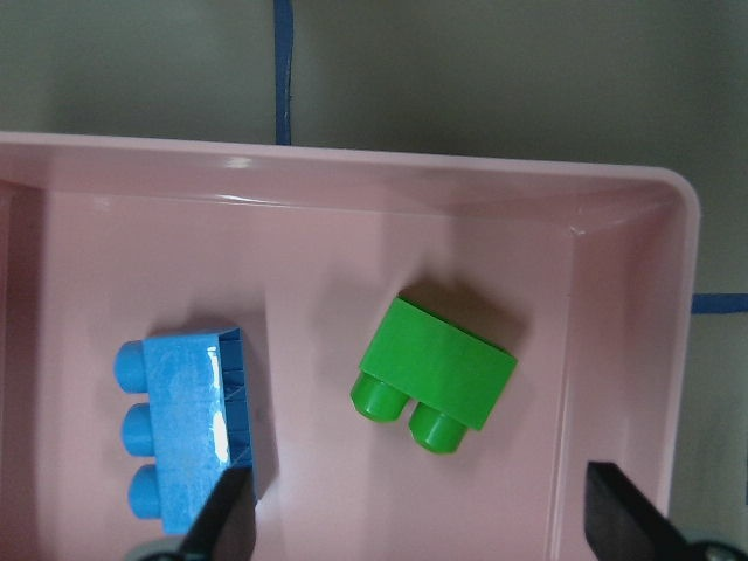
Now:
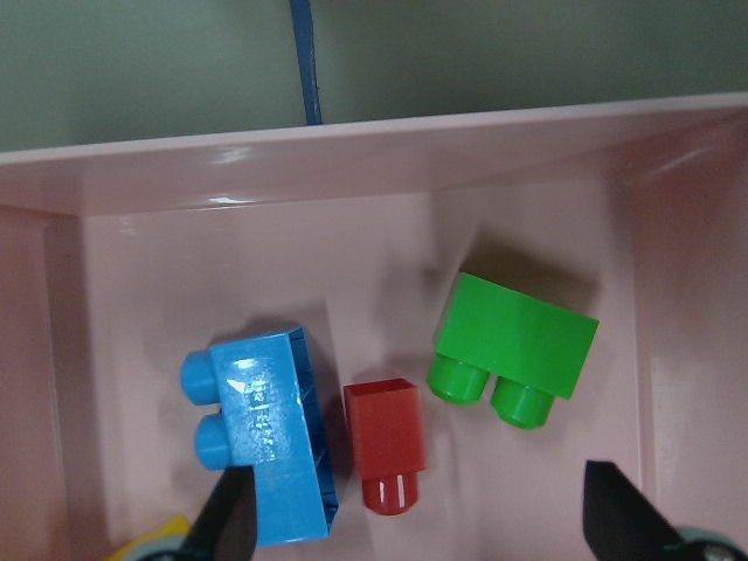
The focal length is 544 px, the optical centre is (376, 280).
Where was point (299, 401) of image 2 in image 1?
[222, 400]
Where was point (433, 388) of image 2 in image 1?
[354, 403]
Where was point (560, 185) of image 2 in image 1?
[506, 222]
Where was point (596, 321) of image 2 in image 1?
[515, 360]
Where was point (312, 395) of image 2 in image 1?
[241, 395]
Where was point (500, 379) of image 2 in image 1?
[419, 402]
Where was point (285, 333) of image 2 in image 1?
[217, 334]
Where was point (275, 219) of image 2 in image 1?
[228, 220]
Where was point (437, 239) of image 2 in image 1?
[381, 259]
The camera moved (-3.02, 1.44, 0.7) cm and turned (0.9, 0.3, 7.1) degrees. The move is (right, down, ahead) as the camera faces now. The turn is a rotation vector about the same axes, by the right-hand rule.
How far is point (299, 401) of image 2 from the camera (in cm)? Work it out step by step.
Same point in image 1: (222, 400)
Lens distortion: small
Without the rotation = (222, 400) rotated by (-0.9, -0.3, -7.1) degrees = (235, 428)
Parallax in x = 235 - 299 = -64 px
Pixels from centre = 235 - 376 = -141 px
Depth = (focal length × move right - pixels from centre × move ahead) / parallax = (544 × (-3.02) - (-141) × 0.7) / (-64) = (-1642.88 - (-98.7)) / (-64) = -1544.18 / (-64) = 24.1 cm
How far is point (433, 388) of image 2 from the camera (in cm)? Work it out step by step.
Same point in image 1: (354, 403)
Lens distortion: small
Without the rotation = (354, 403) rotated by (-0.9, -0.3, -7.1) degrees = (367, 414)
Parallax in x = 367 - 433 = -66 px
Pixels from centre = 367 - 376 = -9 px
Depth = (focal length × move right - pixels from centre × move ahead) / parallax = (544 × (-3.02) - (-9) × 0.7) / (-66) = (-1642.88 - (-6.3)) / (-66) = -1636.58 / (-66) = 24.8 cm
